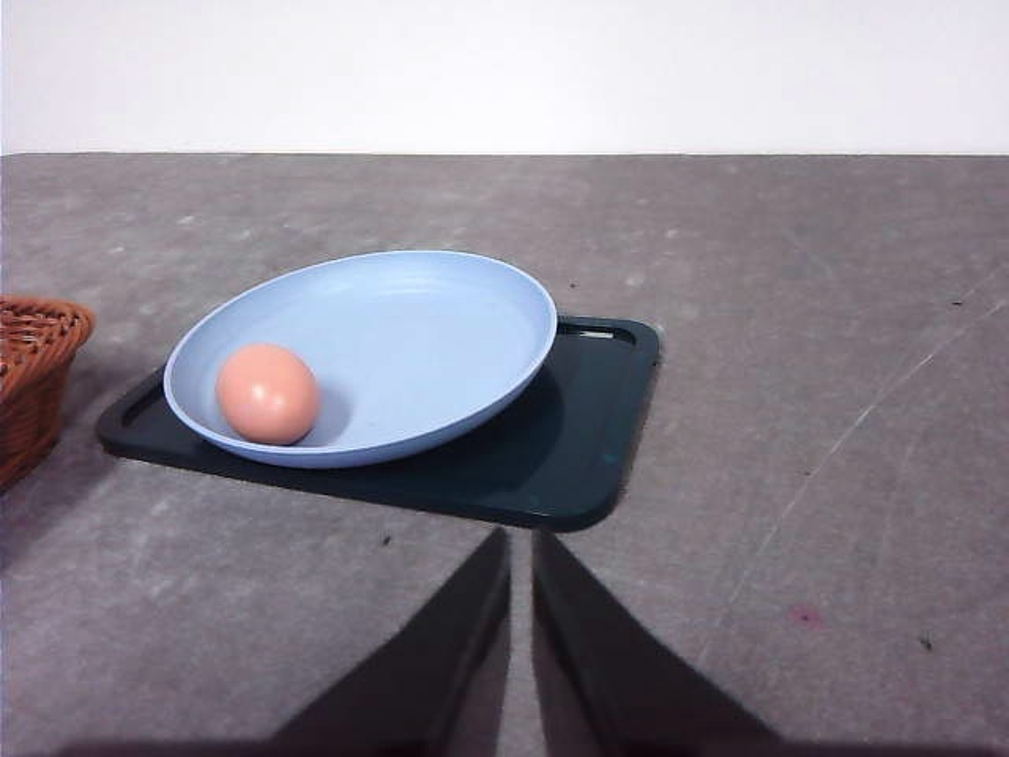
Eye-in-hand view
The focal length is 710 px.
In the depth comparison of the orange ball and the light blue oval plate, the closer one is the orange ball.
